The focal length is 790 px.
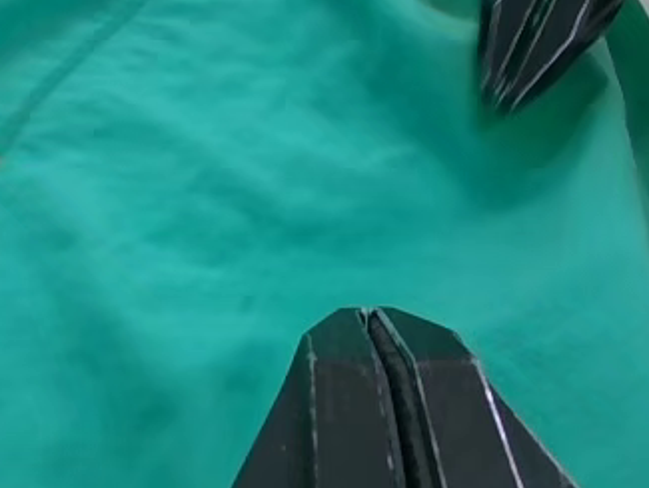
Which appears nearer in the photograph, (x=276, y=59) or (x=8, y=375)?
(x=8, y=375)

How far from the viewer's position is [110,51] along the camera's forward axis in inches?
8.27

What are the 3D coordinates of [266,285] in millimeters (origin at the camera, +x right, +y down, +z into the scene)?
(-13, 9, 171)

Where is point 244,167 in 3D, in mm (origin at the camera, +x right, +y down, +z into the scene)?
(-20, -19, 191)

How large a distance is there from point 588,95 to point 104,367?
15.0 cm

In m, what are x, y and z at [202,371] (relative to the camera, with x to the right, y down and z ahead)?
(-0.024, 0.024, 0.150)

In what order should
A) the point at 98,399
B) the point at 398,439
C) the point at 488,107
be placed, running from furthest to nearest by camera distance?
1. the point at 488,107
2. the point at 98,399
3. the point at 398,439

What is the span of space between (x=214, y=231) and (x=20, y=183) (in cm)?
4.6

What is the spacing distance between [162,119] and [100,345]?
0.228 ft

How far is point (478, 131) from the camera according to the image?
19.8cm

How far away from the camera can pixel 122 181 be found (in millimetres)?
184

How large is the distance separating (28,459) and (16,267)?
0.150 ft

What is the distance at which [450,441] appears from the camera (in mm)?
67

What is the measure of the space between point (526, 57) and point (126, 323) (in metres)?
0.123

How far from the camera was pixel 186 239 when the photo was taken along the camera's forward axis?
17.7cm

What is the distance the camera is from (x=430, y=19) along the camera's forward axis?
0.216 meters

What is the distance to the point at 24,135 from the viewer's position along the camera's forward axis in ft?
0.613

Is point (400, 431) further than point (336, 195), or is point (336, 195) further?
point (336, 195)

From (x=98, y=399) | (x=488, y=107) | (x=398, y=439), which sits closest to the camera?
(x=398, y=439)

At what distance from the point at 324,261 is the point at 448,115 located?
0.054 meters

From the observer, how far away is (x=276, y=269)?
174mm

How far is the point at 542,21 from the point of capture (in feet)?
0.673

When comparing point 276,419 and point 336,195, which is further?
point 336,195
